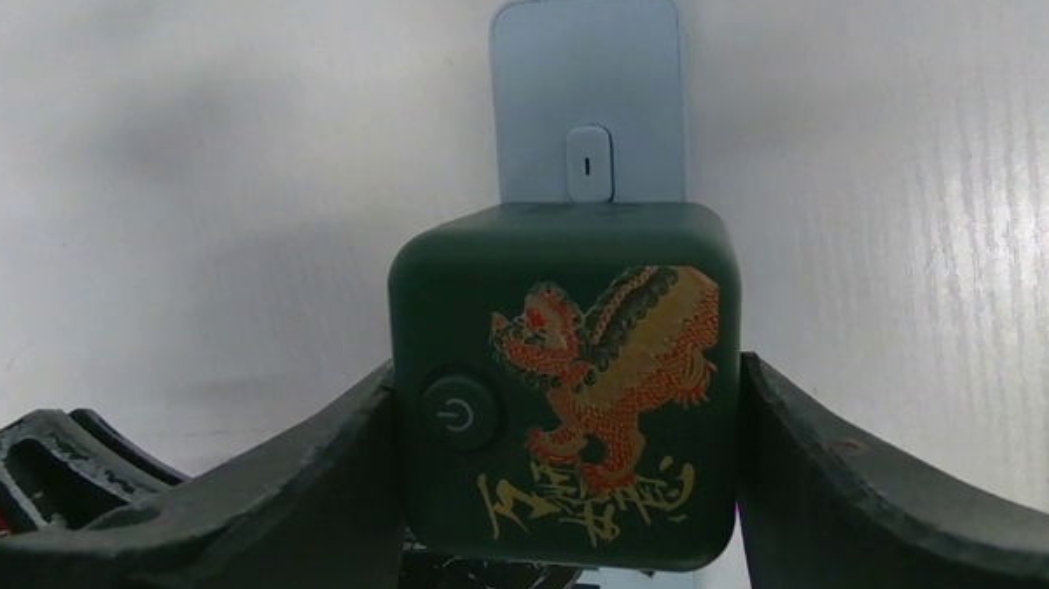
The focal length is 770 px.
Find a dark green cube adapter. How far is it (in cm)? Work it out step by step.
Position in the image: (562, 301)
Endpoints: (395, 386), (738, 386)
Apparent size = 738 − 395 = 343 px
Physical size ≈ 5.3 cm
Depth = focal length × physical size / apparent size = 770 × 5.3 / 343 = 11.9 cm
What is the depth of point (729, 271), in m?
0.111
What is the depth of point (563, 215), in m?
0.134
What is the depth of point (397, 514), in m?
0.126
